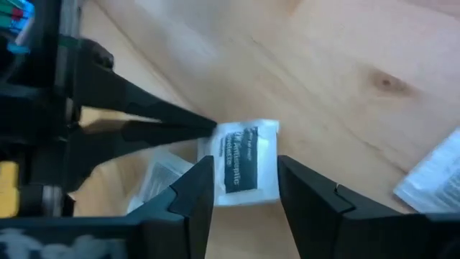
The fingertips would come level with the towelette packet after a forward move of 1.1 centimeters.
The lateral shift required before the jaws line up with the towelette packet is 0.3 centimeters left.
